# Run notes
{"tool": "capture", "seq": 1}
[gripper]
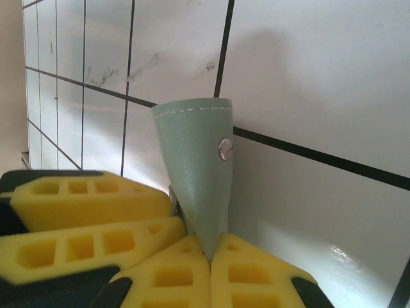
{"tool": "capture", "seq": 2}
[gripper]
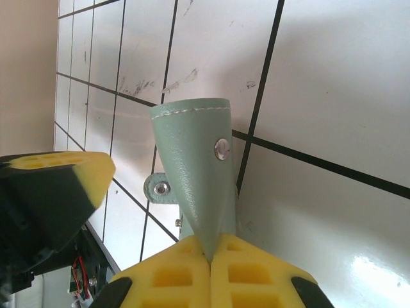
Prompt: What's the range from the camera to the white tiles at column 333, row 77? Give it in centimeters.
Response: 11.2 centimetres

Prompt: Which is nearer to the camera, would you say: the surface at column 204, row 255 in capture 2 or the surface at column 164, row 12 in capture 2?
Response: The surface at column 204, row 255 in capture 2

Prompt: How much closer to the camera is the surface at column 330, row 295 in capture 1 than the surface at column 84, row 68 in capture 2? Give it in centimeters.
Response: 27.0 centimetres

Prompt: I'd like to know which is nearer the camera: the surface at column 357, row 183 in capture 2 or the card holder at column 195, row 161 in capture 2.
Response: The card holder at column 195, row 161 in capture 2

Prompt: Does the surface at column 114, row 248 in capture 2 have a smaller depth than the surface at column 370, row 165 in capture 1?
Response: Nope

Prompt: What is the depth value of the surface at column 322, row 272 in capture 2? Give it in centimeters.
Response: 11.9 centimetres

